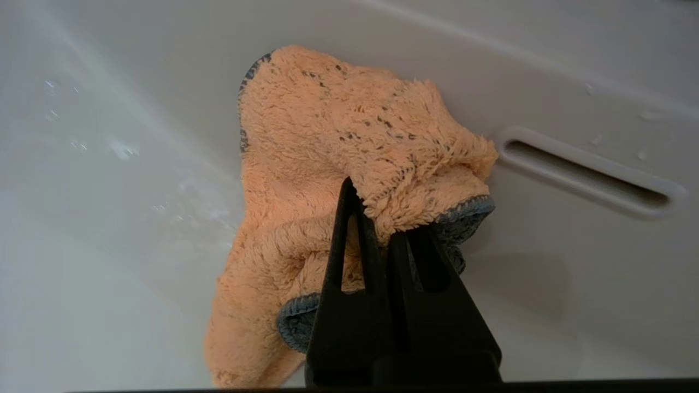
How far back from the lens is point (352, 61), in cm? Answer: Approximately 11.9 cm.
